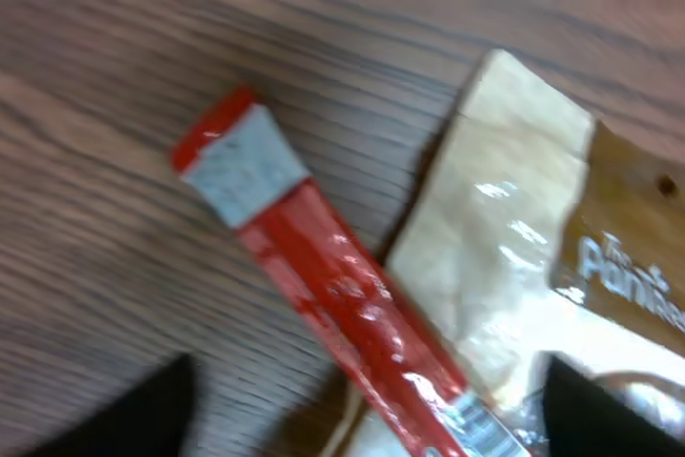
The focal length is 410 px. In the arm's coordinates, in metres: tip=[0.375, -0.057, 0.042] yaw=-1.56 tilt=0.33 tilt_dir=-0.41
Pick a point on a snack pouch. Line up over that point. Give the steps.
Snack pouch: at (579, 253)
Where the gripper would land: (345, 326)
Offset right in the image ≈ 0.075 m
Offset up in the image ≈ 0.020 m
Image right, in the arm's axes = (cos(yaw), sin(yaw)) = (cos(-1.56), sin(-1.56)) = (0.011, -1.000)
Image up, in the arm's axes = (-sin(yaw), cos(yaw)) = (1.000, 0.011)
Move = offset right * image right + offset up * image up = 0.075 * (0.011, -1.000) + 0.020 * (1.000, 0.011) = (0.021, -0.075) m
Goal = tip + move = (0.375, -0.057) + (0.021, -0.075) = (0.396, -0.132) m
Length of the move = sqrt(0.021^2 + (-0.075)^2) = 0.078 m
Already lined up (within 0.02 m)? 0.078 >= 0.02, so no
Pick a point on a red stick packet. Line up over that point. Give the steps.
Red stick packet: at (235, 159)
Where the gripper would land: (345, 326)
Offset right in the image ≈ -0.032 m
Offset up in the image ≈ 0.049 m
Image right, in the arm's axes = (cos(yaw), sin(yaw)) = (cos(-1.56), sin(-1.56)) = (0.011, -1.000)
Image up, in the arm's axes = (-sin(yaw), cos(yaw)) = (1.000, 0.011)
Move = offset right * image right + offset up * image up = -0.032 * (0.011, -1.000) + 0.049 * (1.000, 0.011) = (0.049, 0.033) m
Goal = tip + move = (0.375, -0.057) + (0.049, 0.033) = (0.424, -0.024) m
Length of the move = sqrt(0.049^2 + 0.033^2) = 0.059 m
Already lined up (within 0.02 m)? 0.059 >= 0.02, so no
